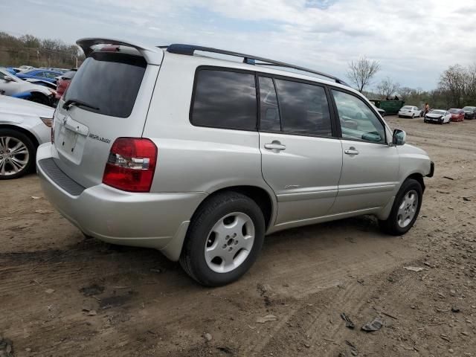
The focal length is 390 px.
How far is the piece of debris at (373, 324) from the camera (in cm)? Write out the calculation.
Opposite edges: (363, 331), (382, 320)
Actual size ≈ 15.9 cm
Size in the image = √((382 − 363)² + (331 − 320)²) = 22 px
Distance = focal length × actual size ÷ size in the image = 390 × 15.9 ÷ 22 = 281.9 cm
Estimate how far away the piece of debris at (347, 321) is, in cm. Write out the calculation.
Opposite edges: (341, 312), (353, 329)
Actual size ≈ 15.1 cm
Size in the image = √((353 − 341)² + (329 − 312)²) = 21 px
Distance = focal length × actual size ÷ size in the image = 390 × 15.1 ÷ 21 = 280.4 cm
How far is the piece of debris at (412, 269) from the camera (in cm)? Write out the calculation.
Opposite edges: (403, 267), (423, 269)
Actual size ≈ 20.6 cm
Size in the image = √((423 − 403)² + (269 − 267)²) = 20 px
Distance = focal length × actual size ÷ size in the image = 390 × 20.6 ÷ 20 = 401.7 cm
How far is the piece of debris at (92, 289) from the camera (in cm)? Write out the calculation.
Opposite edges: (82, 293), (103, 287)
Actual size ≈ 17.2 cm
Size in the image = √((103 − 82)² + (293 − 287)²) = 22 px
Distance = focal length × actual size ÷ size in the image = 390 × 17.2 ÷ 22 = 304.9 cm
